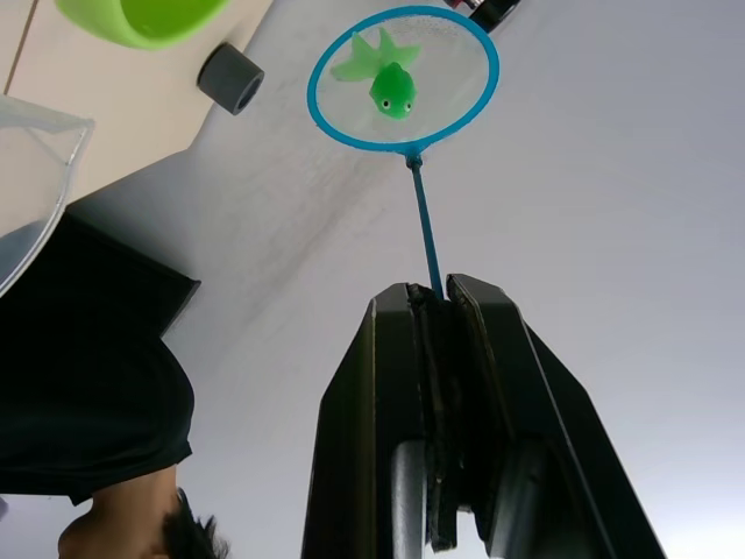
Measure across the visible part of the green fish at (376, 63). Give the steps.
Physical size ≈ 3.0 cm
Opposite edges: (352, 49), (415, 88)
Size in the image = √((415 - 352)² + (88 - 49)²) = 74 px
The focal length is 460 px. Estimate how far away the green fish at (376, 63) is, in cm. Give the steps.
Distance = focal length · physical size / size in the image = 460 · 3.0 / 74 = 18.6 cm
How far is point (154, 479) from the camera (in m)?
0.723
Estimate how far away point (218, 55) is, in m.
0.503
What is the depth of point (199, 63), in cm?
49.5
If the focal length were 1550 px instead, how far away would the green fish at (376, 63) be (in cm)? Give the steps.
Distance = focal length · physical size / size in the image = 1550 · 3.0 / 74 = 62.8 cm
